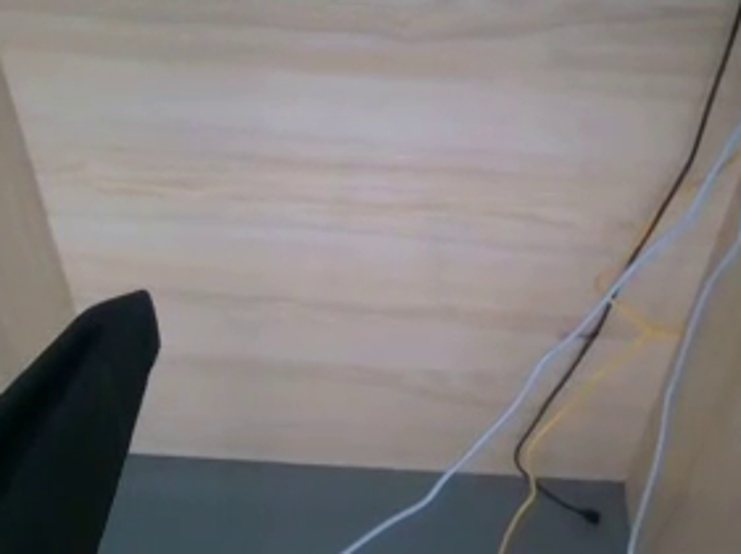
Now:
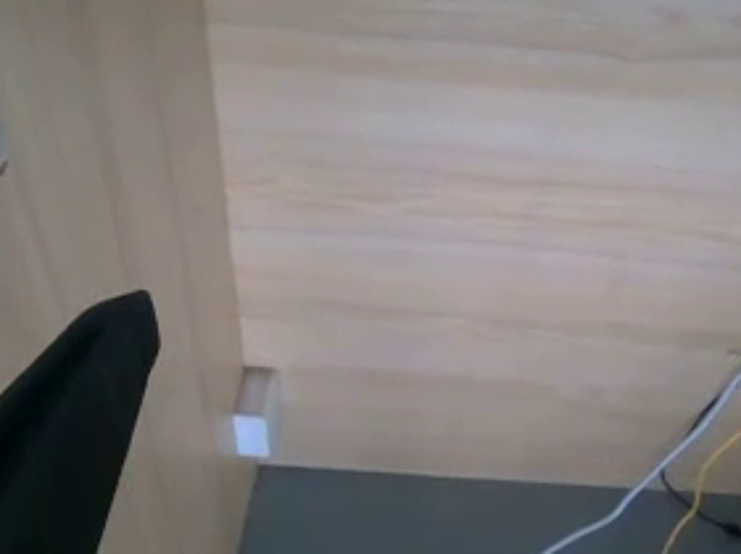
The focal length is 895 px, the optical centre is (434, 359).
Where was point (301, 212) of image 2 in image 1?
[114, 197]
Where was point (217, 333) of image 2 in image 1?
[32, 316]
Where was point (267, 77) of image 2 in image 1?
[53, 63]
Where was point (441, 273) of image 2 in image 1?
[262, 257]
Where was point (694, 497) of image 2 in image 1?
[555, 484]
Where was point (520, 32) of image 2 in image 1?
[291, 15]
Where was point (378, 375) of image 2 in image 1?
[221, 361]
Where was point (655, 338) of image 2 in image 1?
[486, 322]
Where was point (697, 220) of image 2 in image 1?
[502, 201]
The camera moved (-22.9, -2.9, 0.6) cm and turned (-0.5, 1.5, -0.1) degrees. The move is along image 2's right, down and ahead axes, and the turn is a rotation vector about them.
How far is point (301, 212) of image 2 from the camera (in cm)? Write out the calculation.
Match in image 1: (114, 197)
Lens distortion: small
With the camera's turn undone = (114, 197) rotated by (0.5, -1.5, 0.1) degrees = (87, 187)
Shift in x = 87 - 301 = -214 px
Pixels from centre = 87 - 434 = -347 px
Depth = (focal length × move right - pixels from centre × move ahead) / shift = (895 × (-22.9) - (-347) × 0.6) / (-214) = (-20495.5 - (-208.2)) / (-214) = -20287.3 / (-214) = 94.8 cm
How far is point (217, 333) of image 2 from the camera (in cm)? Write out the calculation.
Match in image 1: (32, 316)
Lens distortion: small
With the camera's turn undone = (32, 316) rotated by (0.5, -1.5, 0.1) degrees = (3, 307)
Shift in x = 3 - 217 = -214 px
Pixels from centre = 3 - 434 = -431 px
Depth = (focal length × move right - pixels from centre × move ahead) / shift = (895 × (-22.9) - (-431) × 0.6) / (-214) = (-20495.5 - (-258.6)) / (-214) = -20236.9 / (-214) = 94.6 cm
